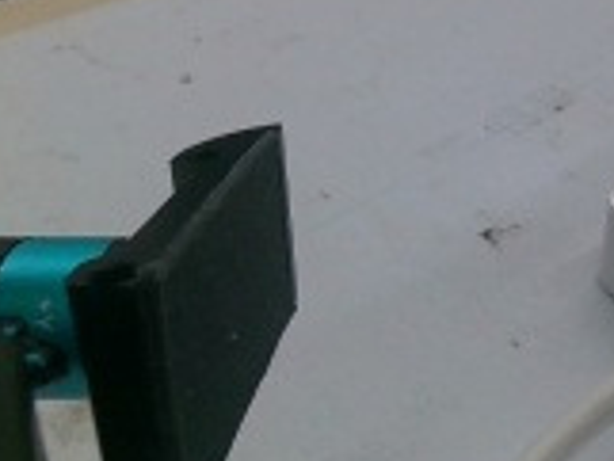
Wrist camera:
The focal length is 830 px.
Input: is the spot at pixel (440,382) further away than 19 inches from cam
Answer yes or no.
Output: no
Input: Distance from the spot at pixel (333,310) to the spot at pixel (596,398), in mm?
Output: 84 millimetres
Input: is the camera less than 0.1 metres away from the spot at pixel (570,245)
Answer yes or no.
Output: no
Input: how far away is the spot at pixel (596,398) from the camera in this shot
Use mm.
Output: 180 millimetres
